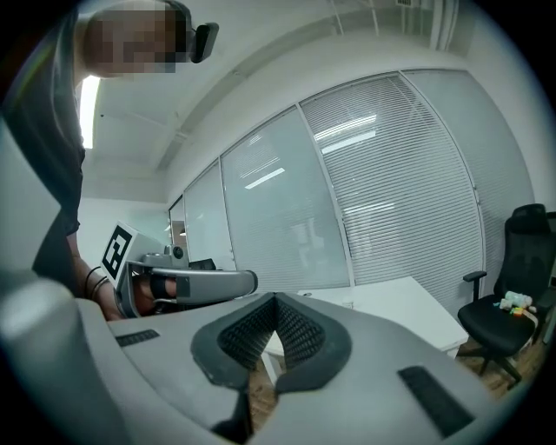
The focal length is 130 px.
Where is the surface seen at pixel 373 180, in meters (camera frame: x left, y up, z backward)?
(-0.625, 0.295, -0.723)

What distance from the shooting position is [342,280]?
0.817 m

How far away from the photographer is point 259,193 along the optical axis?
1.154 m

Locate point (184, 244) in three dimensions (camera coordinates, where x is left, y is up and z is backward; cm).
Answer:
(170.9, -34.9, -210.0)

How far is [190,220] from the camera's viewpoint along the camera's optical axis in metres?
1.772

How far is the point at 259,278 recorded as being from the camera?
3.794ft

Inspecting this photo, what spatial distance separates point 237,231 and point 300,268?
2.305 feet

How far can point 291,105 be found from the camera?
97.4cm

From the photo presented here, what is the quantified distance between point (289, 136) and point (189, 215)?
176.0 centimetres

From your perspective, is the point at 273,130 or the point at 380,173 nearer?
the point at 380,173

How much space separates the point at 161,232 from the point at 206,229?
5.147 feet

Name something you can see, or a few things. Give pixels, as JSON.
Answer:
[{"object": "glass wall", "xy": [261, 226]}]

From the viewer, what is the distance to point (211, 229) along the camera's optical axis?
148.9 cm

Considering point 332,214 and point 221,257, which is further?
point 221,257

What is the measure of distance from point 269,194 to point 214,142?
124.0cm

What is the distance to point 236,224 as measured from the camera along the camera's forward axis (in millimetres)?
1283

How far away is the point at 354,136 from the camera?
29.98 inches

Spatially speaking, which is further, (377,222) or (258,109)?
(258,109)
